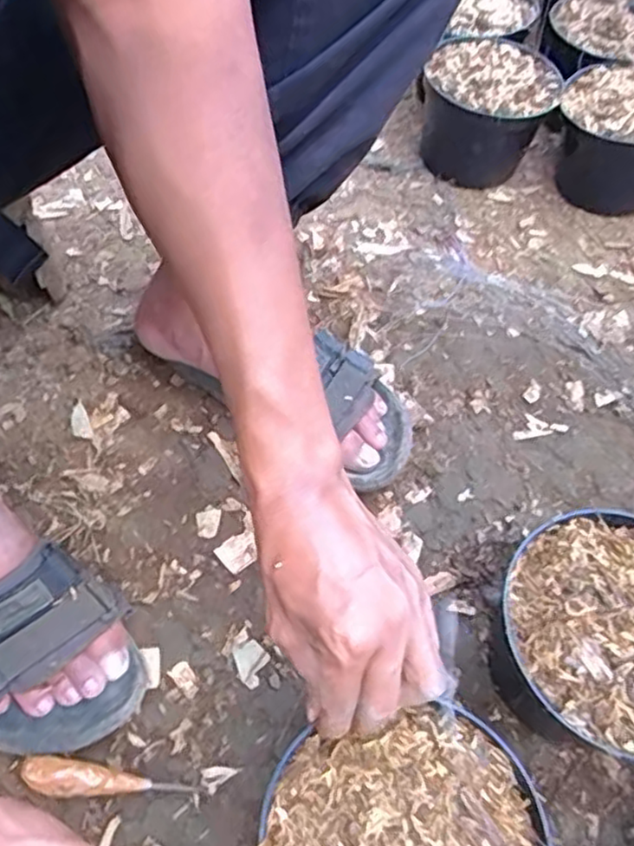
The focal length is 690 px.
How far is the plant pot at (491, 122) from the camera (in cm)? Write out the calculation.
Edge pixels: (489, 37), (489, 188)
Real span ≈ 16.8 cm
Span in the image = 188 - 37 = 151 px
Depth = focal length × real span / span in the image = 690 × 16.8 / 151 = 76.8 cm
